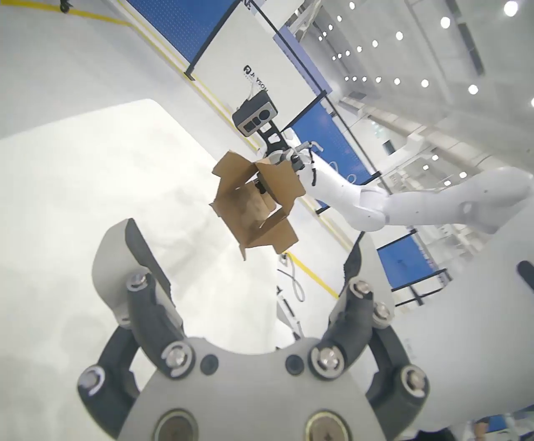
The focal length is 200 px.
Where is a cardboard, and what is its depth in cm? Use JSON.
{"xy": [245, 210], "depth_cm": 31.1}
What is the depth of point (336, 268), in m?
2.812
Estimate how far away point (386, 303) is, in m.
0.079
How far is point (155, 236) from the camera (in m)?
0.357
